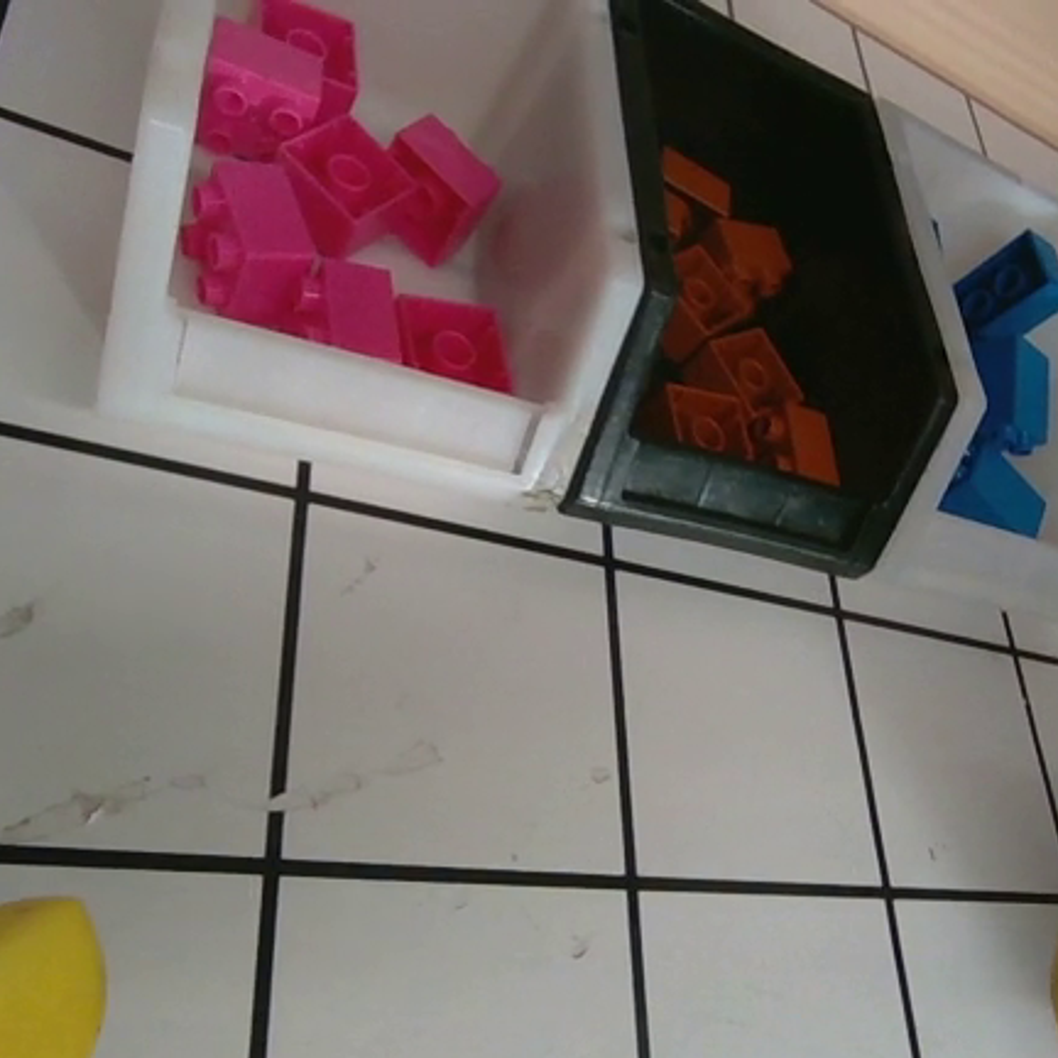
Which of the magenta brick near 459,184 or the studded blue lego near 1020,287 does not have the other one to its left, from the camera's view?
The magenta brick.

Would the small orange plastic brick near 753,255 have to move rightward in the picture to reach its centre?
No.

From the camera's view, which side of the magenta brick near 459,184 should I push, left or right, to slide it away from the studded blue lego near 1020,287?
Right.

